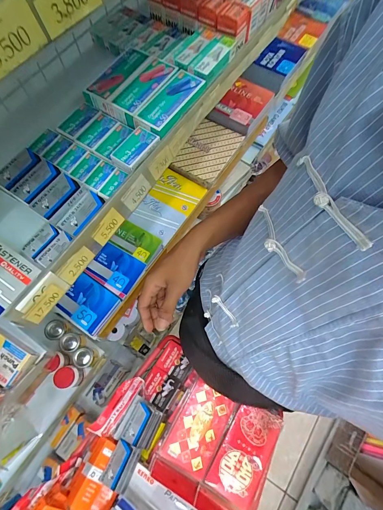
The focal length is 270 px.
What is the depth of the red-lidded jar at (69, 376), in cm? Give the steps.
Edge pixels: (52, 377), (83, 377)
Physical size ≈ 8.6 cm
Size in the image = 83 − 52 = 31 px
Distance = focal length × physical size ÷ size in the image = 270 × 8.6 ÷ 31 = 74.9 cm
